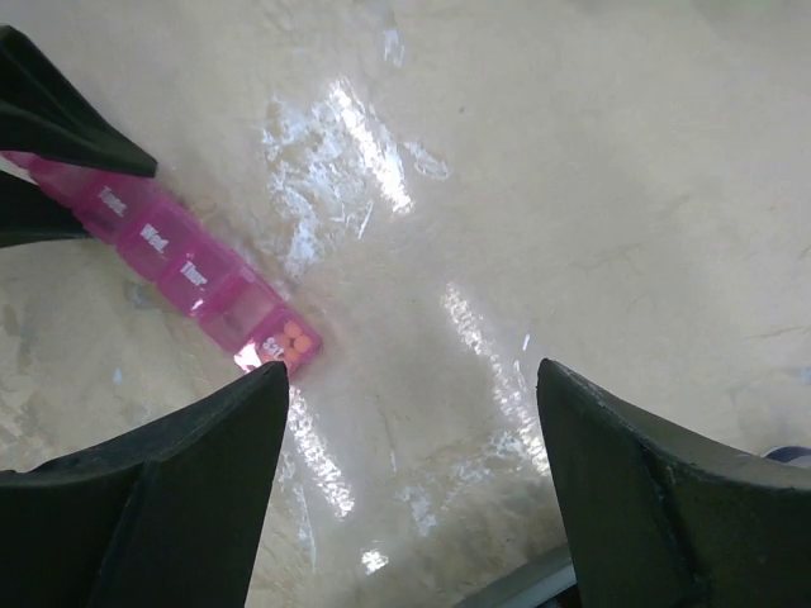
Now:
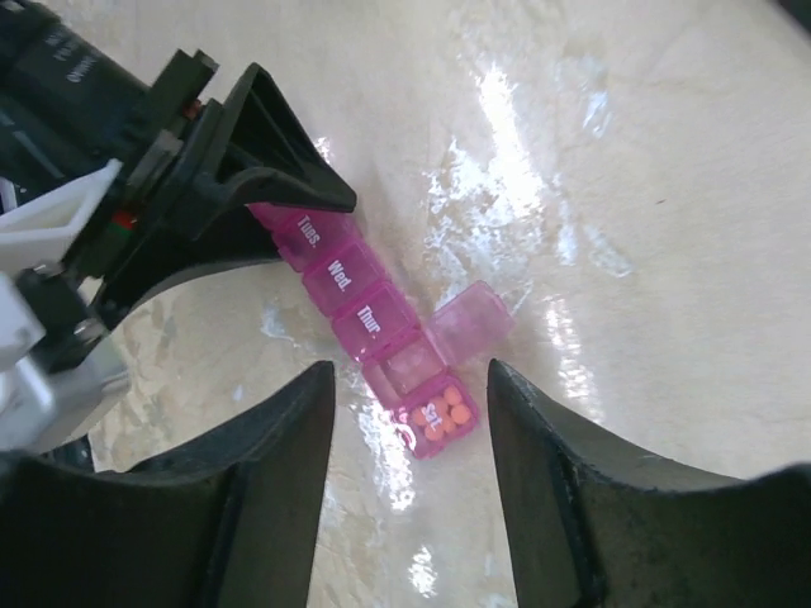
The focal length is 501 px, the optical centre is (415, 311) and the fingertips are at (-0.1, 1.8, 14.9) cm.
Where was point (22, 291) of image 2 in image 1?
out of view
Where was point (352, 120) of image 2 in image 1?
[175, 93]
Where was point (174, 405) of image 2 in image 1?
[49, 408]
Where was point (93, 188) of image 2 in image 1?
out of view
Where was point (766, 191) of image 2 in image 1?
[539, 85]
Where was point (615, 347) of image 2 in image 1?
[455, 239]
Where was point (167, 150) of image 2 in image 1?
out of view
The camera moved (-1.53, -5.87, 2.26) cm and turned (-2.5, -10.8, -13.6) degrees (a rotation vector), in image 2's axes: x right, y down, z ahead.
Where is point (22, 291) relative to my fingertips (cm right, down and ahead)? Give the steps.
Same point in image 1: out of view, so can't triangulate
Depth by eye ≈ 12.2 cm
Right of the camera = (x - centre x) * depth / focal length = (22 - 415) * 12.2 / 501 = -9.6 cm
Down from the camera = (y - centre y) * depth / focal length = (291 - 311) * 12.2 / 501 = -0.5 cm
Offset = (right, down, depth) - fingertips = (-9.6, -0.5, 12.2) - (-0.1, 1.8, 14.9) = (-9.5, -2.3, -2.7) cm
Would closing now pinch that exact spot? no
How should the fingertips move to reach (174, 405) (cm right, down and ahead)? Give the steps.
Same point in image 1: (49, 408)
Lens distortion: small
Without the rotation = (49, 408) rotated by (2.5, 10.8, 13.6) degrees = (170, 308)
Parallax in y = 308 - 405 = -97 px
Pixels from centre = 308 - 311 = -3 px
Depth = (focal length * move down - pixels from centre * move ahead) / parallax = (501 * (-5.87) - (-3) * 2.26) / (-97) = (-2940.87 - (-6.78)) / (-97) = -2934.09 / (-97) = 30.2 cm
Right of the camera ≈ -14.7 cm
Down from the camera ≈ 5.7 cm
Offset = (right, down, depth) - fingertips = (-14.7, 5.7, 30.2) - (-0.1, 1.8, 14.9) = (-14.6, 3.9, 15.3) cm
Would closing now pinch that exact spot? no
